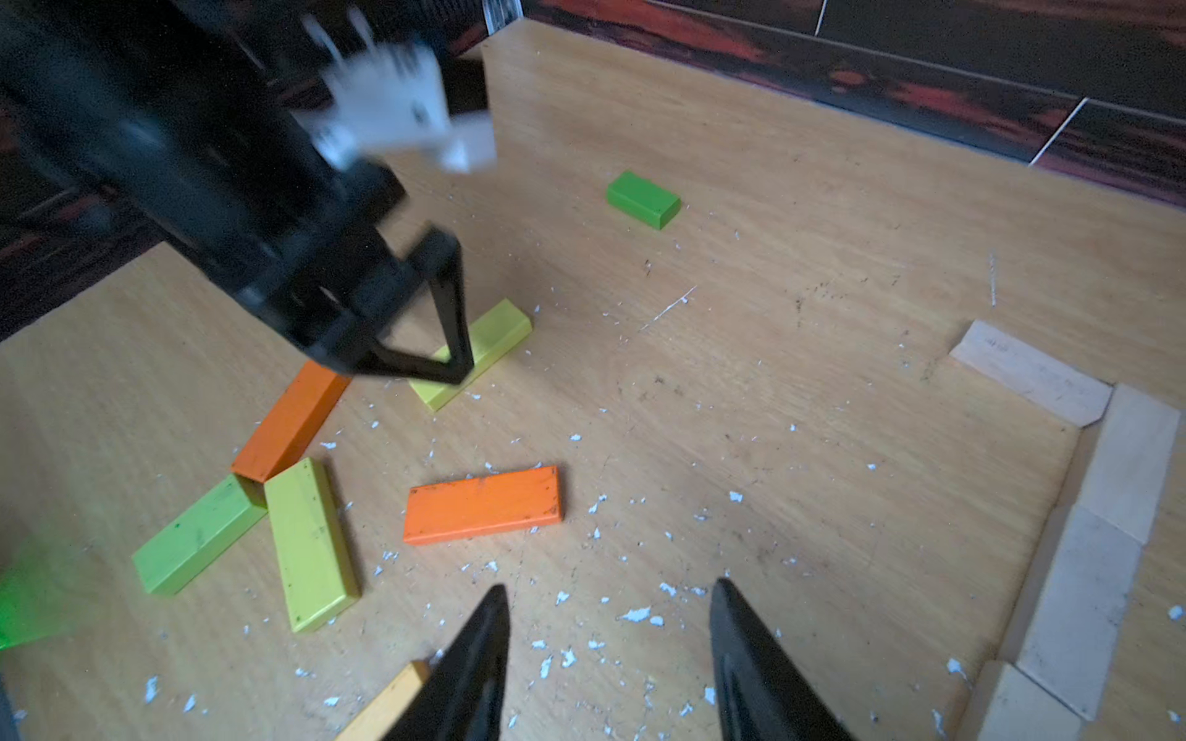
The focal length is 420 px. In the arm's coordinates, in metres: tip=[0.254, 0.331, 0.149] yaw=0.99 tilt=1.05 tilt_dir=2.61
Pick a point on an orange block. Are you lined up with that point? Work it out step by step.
Orange block: at (482, 505)
Spot straight below the gripper: (621, 637)
Gap right in the image ≈ -0.078 m
Gap up in the image ≈ 0.059 m
Image right, in the arm's axes = (cos(yaw), sin(yaw)) = (cos(0.99), sin(0.99)) = (0.549, 0.836)
Image up, in the arm's axes = (-sin(yaw), cos(yaw)) = (-0.836, 0.549)
Move = gap right × image right + gap up × image up = -0.078 × (0.549, 0.836) + 0.059 × (-0.836, 0.549) = (-0.092, -0.033) m
Target = tip + move = (0.254, 0.331) + (-0.092, -0.033) = (0.162, 0.298) m
Length of the move = √((-0.092)² + (-0.033)²) = 0.098 m
Lined up (within 0.02 m)? 0.098 ≥ 0.02, so no
